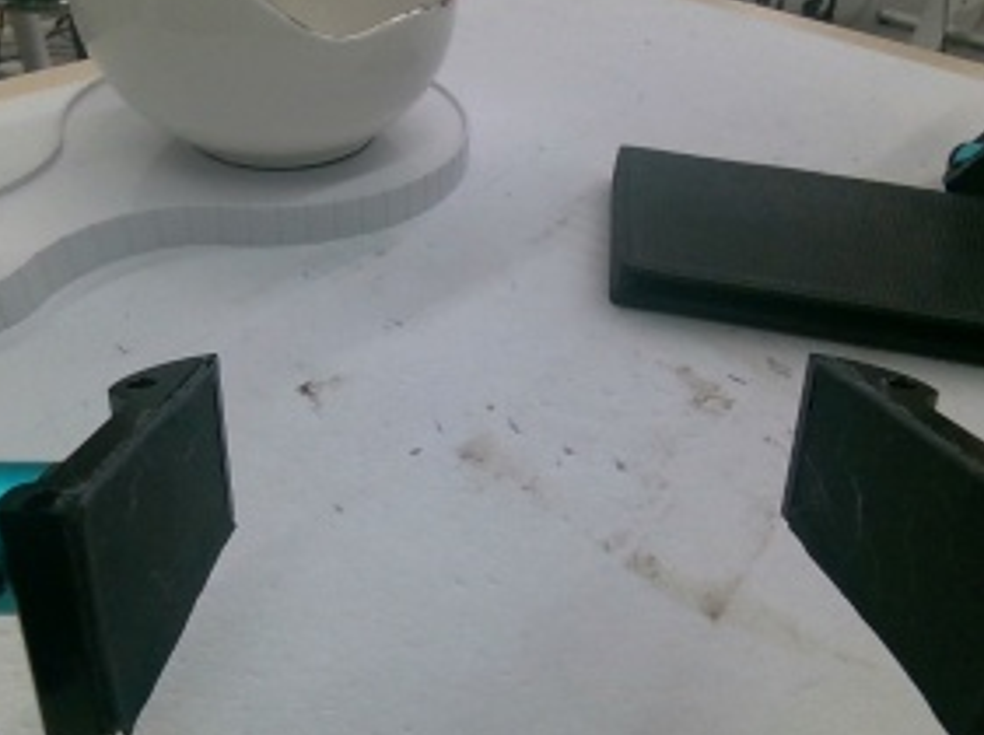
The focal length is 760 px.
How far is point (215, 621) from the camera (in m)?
0.160
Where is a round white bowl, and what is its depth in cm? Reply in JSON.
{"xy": [267, 64], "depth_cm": 23.5}
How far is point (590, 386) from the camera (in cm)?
22.6
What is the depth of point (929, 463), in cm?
7.9
